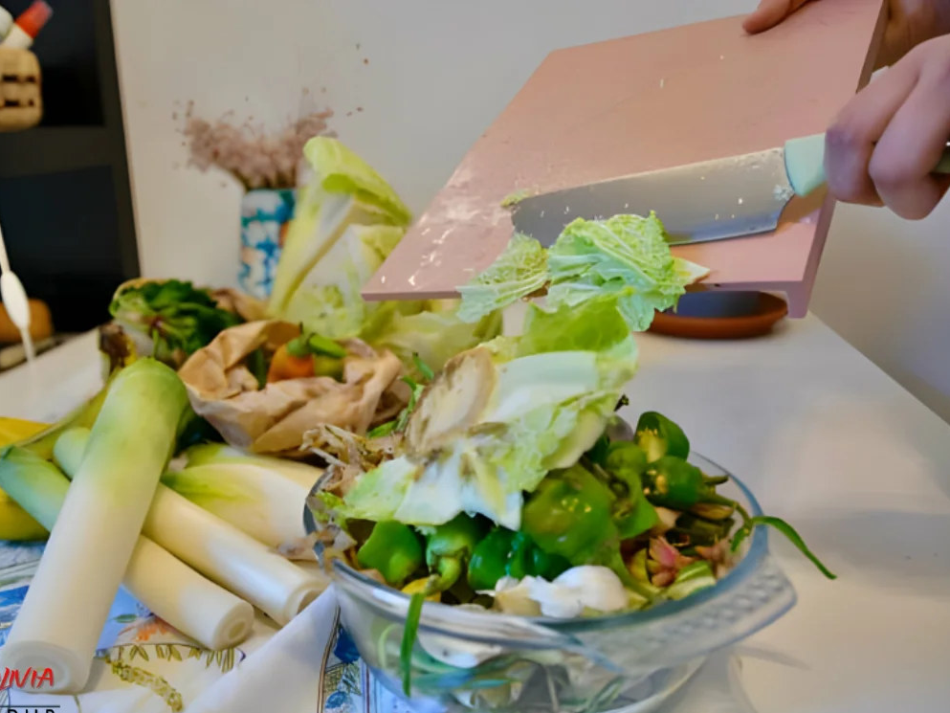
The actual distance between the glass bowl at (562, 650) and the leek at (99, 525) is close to 33 centimetres.
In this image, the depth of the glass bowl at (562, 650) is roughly 49 centimetres.
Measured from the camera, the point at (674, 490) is 56 centimetres away.
